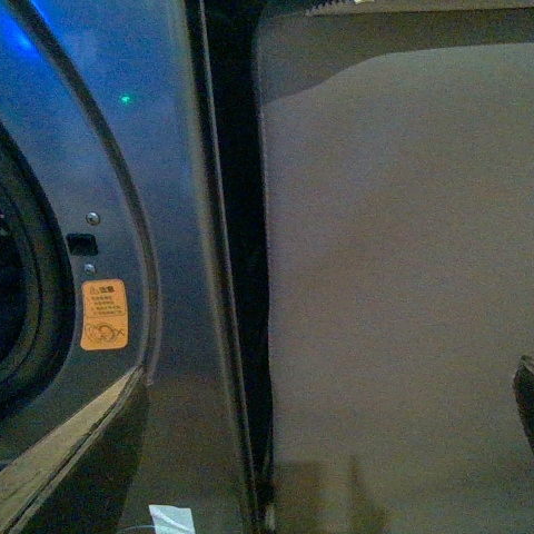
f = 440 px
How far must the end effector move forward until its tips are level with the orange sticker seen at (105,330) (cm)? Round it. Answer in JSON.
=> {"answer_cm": 18}
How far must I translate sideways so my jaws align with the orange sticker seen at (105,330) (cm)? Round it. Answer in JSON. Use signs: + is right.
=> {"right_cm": -14}
